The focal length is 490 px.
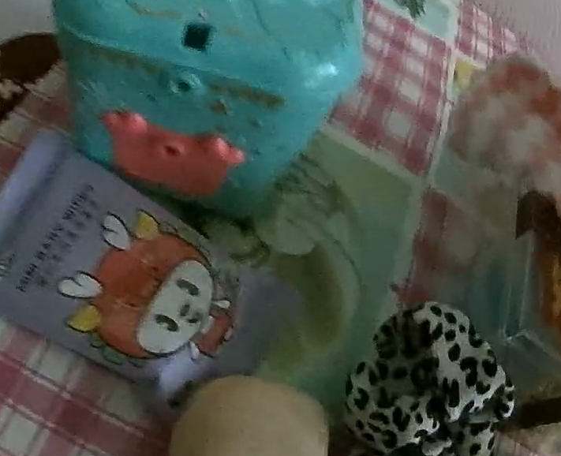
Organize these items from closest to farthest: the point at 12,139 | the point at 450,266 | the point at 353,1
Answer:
the point at 353,1 → the point at 12,139 → the point at 450,266

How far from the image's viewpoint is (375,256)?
0.195 metres

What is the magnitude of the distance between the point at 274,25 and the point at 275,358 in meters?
0.106

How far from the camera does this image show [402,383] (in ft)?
0.439

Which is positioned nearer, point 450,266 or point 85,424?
point 85,424

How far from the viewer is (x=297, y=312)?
0.171 metres

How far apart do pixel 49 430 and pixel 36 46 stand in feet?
0.534

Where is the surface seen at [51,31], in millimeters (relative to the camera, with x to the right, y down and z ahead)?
(-99, -96, 194)

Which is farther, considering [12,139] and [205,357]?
[12,139]

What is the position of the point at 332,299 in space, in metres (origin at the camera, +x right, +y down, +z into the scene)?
(0.020, 0.026, 0.179)

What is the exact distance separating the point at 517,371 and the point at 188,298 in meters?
0.107

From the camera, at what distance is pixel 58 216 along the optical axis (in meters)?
0.141

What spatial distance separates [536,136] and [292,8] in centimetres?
10.4

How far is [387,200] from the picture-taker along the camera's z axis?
0.211 metres

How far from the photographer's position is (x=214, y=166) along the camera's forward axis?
0.145 meters

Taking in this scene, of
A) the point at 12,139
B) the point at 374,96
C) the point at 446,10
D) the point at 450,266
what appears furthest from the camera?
the point at 446,10

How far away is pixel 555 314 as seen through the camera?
137mm

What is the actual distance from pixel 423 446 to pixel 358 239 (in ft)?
0.291

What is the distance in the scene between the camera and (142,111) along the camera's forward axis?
12.7 cm

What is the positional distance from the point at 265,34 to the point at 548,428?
0.192m

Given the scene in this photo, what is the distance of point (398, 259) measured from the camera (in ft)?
0.651

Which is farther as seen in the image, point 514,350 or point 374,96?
point 374,96

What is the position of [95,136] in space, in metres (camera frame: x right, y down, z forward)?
(-0.057, -0.030, 0.143)
